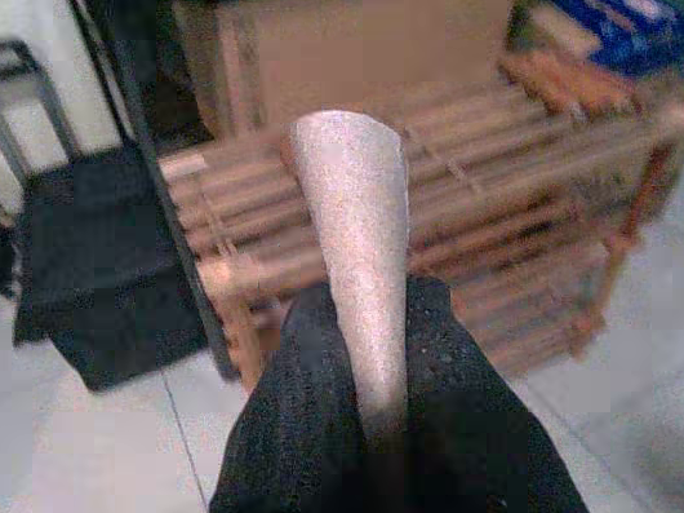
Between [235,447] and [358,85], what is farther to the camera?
[358,85]

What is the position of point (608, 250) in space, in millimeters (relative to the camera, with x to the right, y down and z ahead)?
(349, -8, 694)

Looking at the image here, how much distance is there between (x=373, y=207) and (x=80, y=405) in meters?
0.90

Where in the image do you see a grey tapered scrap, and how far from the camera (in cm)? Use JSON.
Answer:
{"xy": [354, 202], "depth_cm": 8.8}

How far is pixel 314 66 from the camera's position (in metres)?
0.62

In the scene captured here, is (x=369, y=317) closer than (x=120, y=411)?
Yes

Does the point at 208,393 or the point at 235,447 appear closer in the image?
the point at 235,447

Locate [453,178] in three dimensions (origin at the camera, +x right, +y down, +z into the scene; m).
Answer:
(0.109, -0.076, 0.520)

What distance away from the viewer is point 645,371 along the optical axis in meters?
0.83

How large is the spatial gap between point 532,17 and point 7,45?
917mm

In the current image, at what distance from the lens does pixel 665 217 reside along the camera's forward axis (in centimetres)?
106.8

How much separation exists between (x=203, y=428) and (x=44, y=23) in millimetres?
811

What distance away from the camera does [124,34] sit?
49.7 cm

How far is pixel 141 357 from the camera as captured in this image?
84.6cm

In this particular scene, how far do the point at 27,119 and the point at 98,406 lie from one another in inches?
24.43

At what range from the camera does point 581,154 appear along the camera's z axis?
0.54 meters

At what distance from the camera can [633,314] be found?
0.91 metres

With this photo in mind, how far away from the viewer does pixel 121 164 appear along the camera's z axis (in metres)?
0.94
